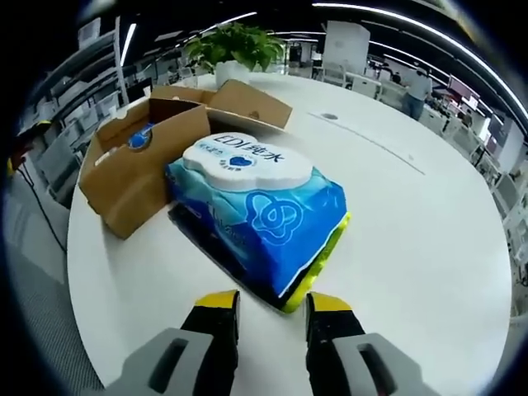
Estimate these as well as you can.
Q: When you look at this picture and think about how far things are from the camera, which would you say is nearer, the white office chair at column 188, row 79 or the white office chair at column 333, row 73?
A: white office chair at column 188, row 79
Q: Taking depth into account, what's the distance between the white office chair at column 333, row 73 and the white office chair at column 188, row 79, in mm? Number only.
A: 2934
